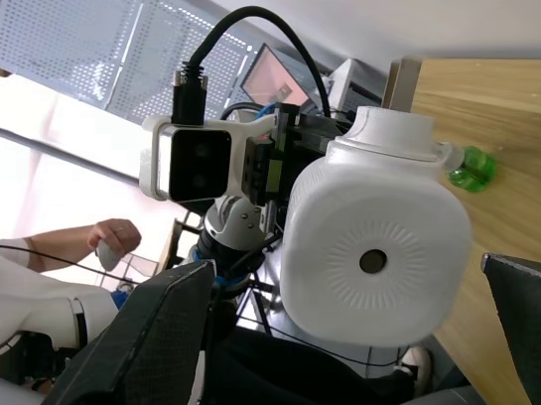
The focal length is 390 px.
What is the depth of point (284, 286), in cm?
11.6
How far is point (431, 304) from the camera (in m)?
0.119
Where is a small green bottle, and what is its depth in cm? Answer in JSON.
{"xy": [474, 174], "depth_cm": 40.3}
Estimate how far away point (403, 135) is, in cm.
11.2
